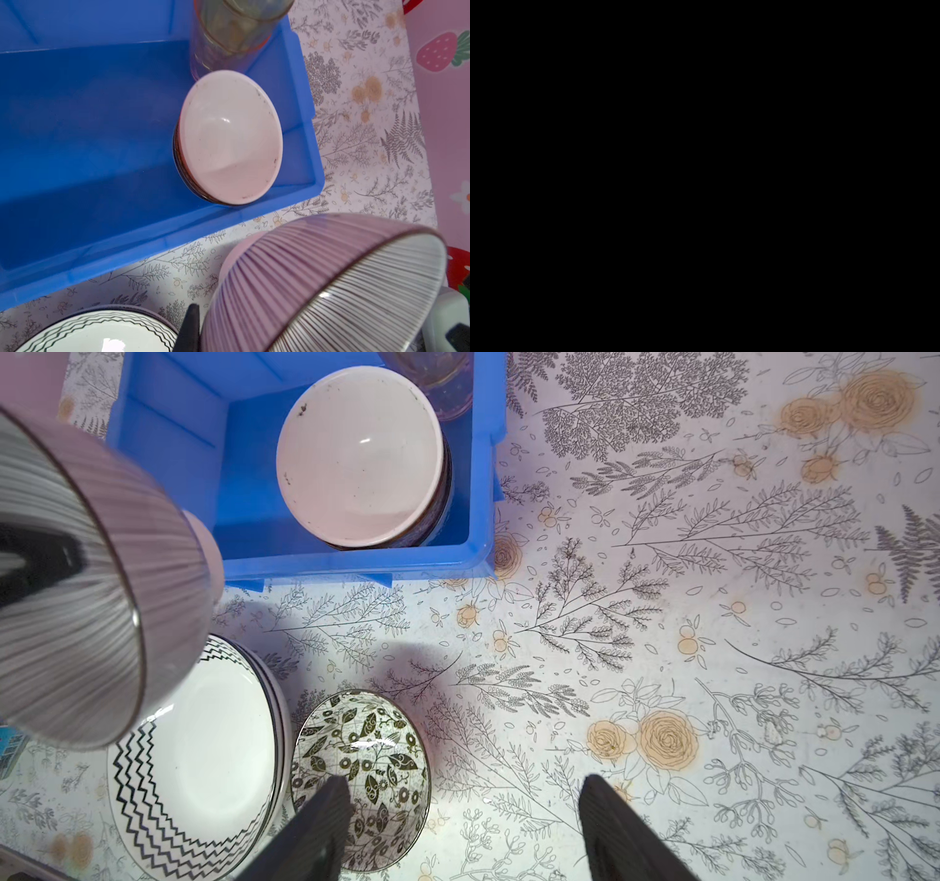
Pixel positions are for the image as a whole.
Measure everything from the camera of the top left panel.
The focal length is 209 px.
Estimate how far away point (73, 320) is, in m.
0.204
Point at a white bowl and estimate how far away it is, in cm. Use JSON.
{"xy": [230, 138], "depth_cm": 23.7}
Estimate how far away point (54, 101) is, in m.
0.240
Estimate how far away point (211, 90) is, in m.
0.198
